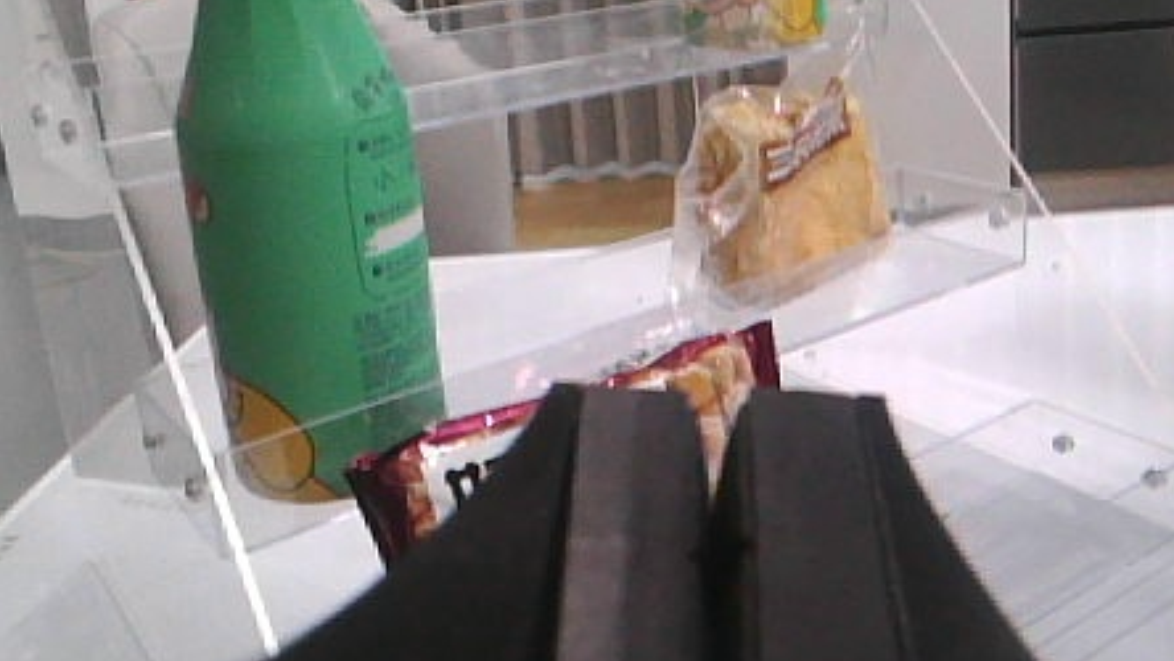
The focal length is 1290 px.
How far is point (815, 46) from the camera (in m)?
0.574
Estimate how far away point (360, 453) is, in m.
0.373
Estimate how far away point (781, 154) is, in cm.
47.9
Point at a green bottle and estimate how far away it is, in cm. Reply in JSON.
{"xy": [297, 141], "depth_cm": 35.7}
